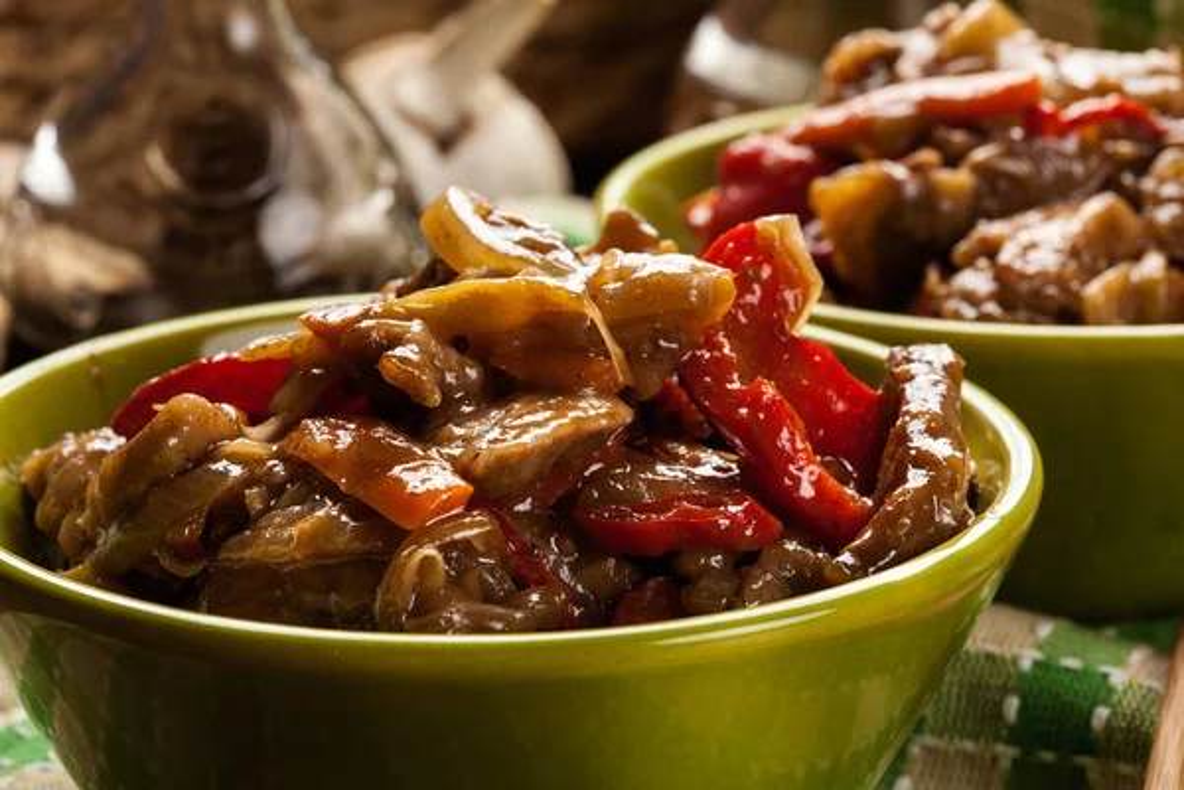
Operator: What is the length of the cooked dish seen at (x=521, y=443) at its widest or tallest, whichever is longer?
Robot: roughly 0.117 meters
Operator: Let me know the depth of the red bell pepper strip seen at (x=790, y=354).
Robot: roughly 0.392 meters
